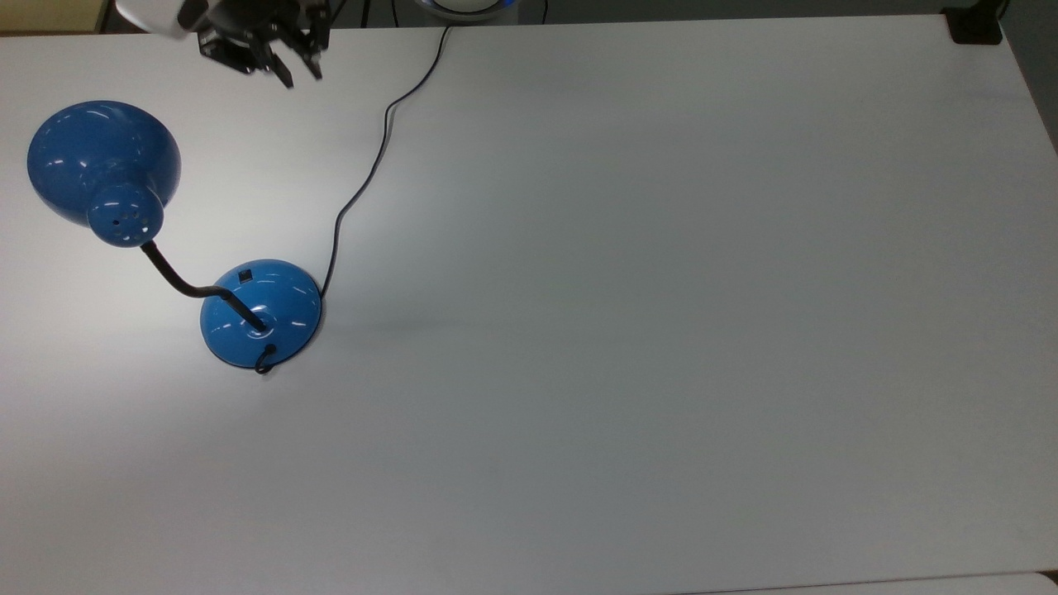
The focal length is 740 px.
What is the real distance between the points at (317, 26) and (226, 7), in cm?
10.1
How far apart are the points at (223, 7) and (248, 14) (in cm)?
2.1
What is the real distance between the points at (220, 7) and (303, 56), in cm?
12.2
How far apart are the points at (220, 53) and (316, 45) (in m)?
0.09
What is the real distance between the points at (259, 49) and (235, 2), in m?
0.09
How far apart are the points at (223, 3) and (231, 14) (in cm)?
1.3
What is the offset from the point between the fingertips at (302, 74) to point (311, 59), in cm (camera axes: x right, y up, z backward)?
1.8, 0.7, 3.0
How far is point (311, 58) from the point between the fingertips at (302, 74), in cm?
3.5
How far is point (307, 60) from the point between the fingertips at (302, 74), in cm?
3.7
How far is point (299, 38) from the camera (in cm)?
72.9
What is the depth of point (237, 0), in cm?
63.1
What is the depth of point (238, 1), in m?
0.63
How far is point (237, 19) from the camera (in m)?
0.65
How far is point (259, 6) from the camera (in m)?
0.65
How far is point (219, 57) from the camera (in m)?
0.72
